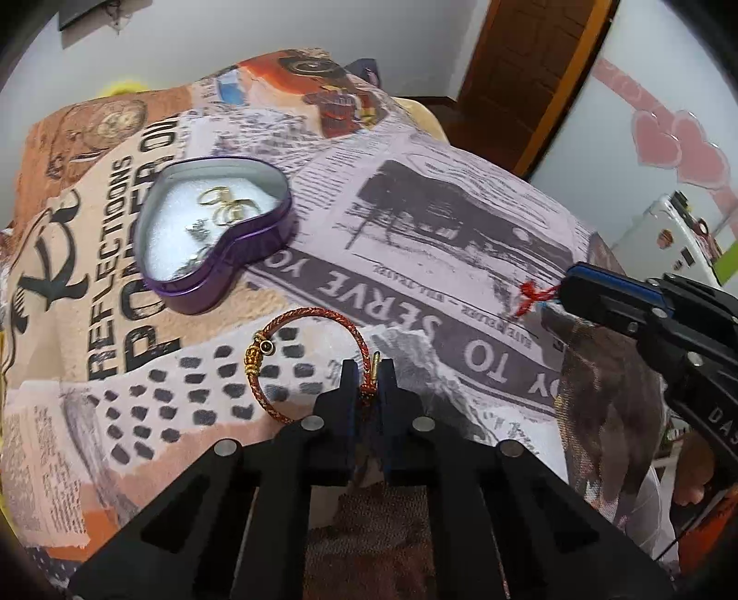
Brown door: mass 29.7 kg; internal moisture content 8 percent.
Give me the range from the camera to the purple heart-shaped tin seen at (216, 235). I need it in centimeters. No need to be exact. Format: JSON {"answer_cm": 13}
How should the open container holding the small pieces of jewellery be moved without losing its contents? Keep it level and move it slowly.
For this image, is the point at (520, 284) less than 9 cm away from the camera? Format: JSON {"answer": false}
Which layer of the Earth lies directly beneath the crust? The mantle lies directly beneath the Earth's crust.
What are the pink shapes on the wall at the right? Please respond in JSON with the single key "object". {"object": "heart decorations"}
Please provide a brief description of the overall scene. A black gripper reaches over a surface covered with a newspaper-print fabric, where a braided cord loop and an open container of jewellery rest. A second black gripper arm enters from the right, near a small red object. In the background are a brown door and pale walls, one of which bears pink decorations.
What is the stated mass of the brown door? The stated mass of the brown door is 29.7 kg.
